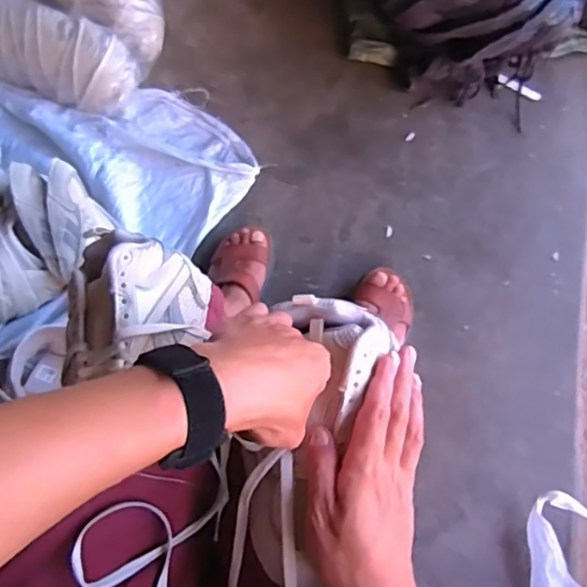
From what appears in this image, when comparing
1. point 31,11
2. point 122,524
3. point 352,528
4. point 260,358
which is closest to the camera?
point 260,358

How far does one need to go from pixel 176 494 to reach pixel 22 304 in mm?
576

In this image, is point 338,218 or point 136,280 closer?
point 136,280

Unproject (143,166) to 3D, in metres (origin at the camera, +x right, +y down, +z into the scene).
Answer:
(-0.277, -0.233, 1.042)

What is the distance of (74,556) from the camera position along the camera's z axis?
396 mm

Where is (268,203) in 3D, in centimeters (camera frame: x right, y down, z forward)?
(-4.8, -16.3, 104.8)

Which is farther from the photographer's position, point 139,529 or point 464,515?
point 464,515

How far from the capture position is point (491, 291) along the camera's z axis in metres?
1.007

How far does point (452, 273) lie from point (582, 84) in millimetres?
502

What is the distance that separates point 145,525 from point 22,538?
0.191 m

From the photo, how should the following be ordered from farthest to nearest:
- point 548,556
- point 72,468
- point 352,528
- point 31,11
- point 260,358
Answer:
point 31,11, point 548,556, point 352,528, point 260,358, point 72,468

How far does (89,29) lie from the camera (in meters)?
0.959

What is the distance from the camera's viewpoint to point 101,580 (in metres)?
0.402

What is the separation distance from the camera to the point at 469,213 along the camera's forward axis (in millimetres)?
1070

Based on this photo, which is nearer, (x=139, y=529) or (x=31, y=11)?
(x=139, y=529)

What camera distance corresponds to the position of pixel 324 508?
38.0 cm

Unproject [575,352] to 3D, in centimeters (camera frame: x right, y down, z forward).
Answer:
(45.7, 9.7, 98.1)

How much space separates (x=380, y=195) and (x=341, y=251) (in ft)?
0.495

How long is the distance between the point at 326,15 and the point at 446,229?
0.526 meters

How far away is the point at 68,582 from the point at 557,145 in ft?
3.589

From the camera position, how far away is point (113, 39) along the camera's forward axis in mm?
990

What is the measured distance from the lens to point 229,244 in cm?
96.8

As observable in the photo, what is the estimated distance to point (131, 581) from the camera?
412 millimetres
